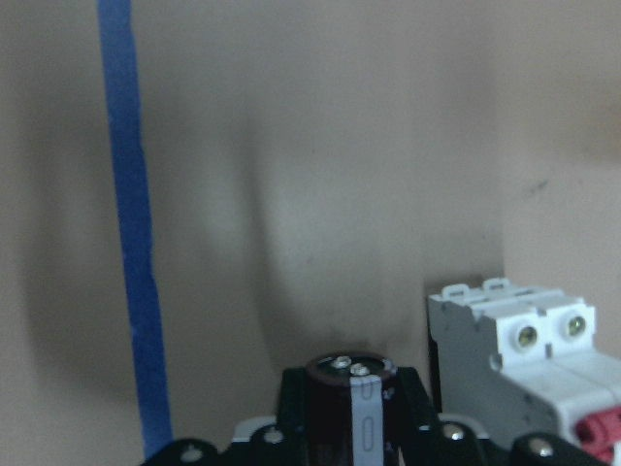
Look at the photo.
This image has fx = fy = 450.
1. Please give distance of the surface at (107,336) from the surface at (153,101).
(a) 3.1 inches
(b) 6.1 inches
a
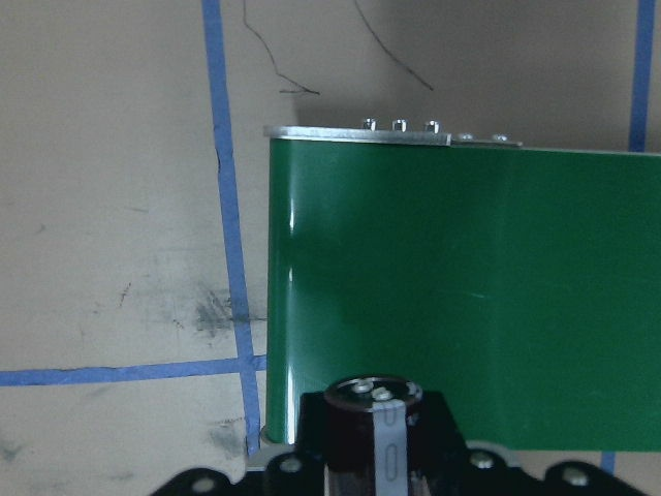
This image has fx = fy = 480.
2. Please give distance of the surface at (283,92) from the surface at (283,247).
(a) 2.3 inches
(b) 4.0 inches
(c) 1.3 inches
b
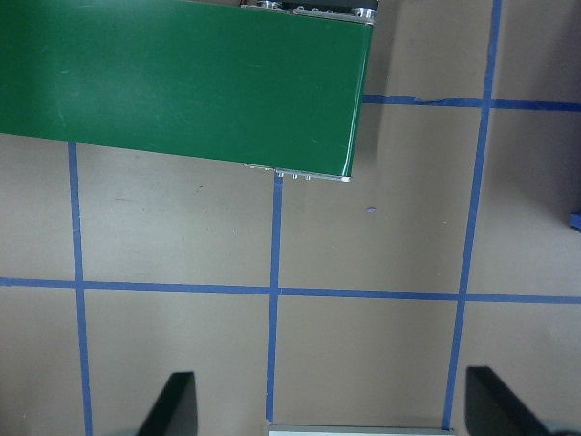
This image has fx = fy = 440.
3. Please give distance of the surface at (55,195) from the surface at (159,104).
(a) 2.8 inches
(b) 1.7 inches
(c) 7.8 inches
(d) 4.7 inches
c
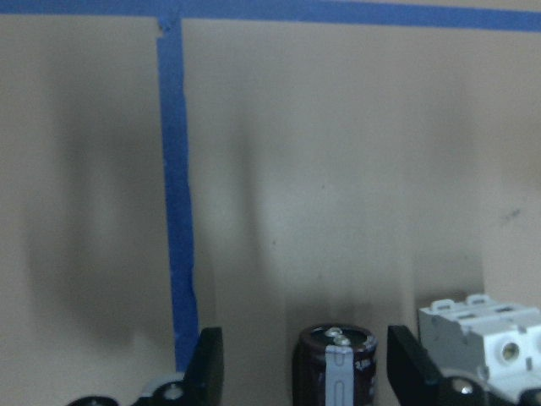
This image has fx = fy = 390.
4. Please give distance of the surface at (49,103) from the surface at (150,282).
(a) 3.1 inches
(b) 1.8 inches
a
